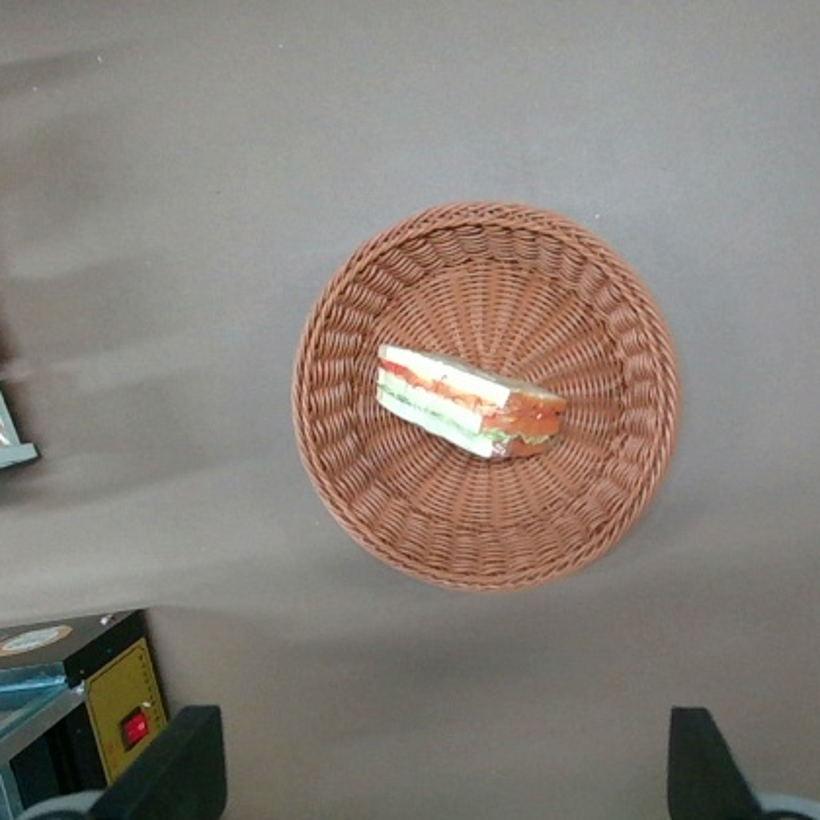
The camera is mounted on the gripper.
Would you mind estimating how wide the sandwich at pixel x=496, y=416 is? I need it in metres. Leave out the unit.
0.054
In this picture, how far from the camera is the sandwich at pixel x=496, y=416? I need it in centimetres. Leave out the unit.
50.1
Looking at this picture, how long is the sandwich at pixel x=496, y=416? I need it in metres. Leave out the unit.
0.148
